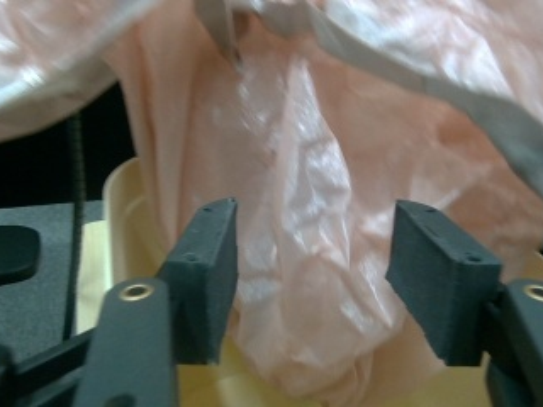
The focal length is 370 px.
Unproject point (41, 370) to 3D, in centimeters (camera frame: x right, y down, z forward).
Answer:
(-3.8, 2.8, 6.2)

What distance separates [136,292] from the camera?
0.071m

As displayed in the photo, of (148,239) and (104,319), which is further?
(148,239)

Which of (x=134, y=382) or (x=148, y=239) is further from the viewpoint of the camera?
(x=148, y=239)

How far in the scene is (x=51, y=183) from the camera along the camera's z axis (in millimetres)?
1413

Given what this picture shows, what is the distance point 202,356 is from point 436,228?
0.196 feet

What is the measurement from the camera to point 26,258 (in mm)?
425

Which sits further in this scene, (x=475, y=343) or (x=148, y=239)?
(x=148, y=239)

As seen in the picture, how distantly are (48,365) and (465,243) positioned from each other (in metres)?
0.082

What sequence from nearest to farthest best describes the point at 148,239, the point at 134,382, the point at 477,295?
the point at 134,382 < the point at 477,295 < the point at 148,239

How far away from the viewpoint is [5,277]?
1.341 feet

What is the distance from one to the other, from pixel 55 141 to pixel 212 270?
57.04 inches

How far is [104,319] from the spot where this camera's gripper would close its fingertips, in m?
0.066

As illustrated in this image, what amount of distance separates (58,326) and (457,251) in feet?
4.257

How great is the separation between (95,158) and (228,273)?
1.467 metres

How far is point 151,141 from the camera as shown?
176 millimetres

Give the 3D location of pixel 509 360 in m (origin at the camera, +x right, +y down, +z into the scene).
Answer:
(0.040, 0.026, 0.060)

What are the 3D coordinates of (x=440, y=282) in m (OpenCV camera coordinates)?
(0.035, 0.016, 0.075)

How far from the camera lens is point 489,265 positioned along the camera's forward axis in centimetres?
6.9

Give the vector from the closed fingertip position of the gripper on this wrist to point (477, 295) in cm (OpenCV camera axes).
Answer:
(2.7, 1.1, -4.3)

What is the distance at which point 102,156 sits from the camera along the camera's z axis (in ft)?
4.582

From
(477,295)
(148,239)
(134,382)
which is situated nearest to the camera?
(134,382)

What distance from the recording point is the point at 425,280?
8.2 cm

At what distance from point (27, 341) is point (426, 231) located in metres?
1.291

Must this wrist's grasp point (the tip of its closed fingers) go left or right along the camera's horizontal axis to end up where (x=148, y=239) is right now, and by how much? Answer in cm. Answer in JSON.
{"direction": "left", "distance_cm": 7.9}

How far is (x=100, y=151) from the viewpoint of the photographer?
137.9 cm
